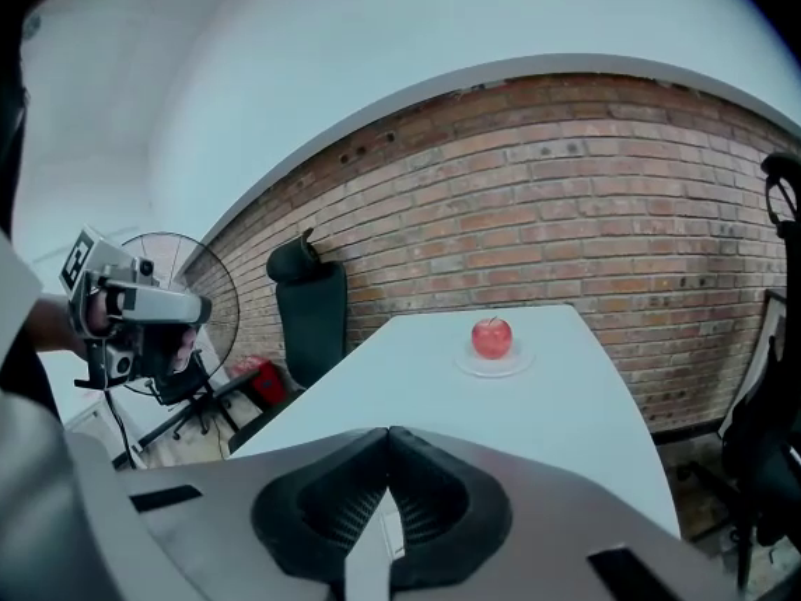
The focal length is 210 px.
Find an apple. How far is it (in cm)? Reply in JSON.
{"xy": [490, 335], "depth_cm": 37.6}
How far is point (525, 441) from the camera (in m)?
0.221
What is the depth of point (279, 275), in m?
0.861
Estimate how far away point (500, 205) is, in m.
0.536
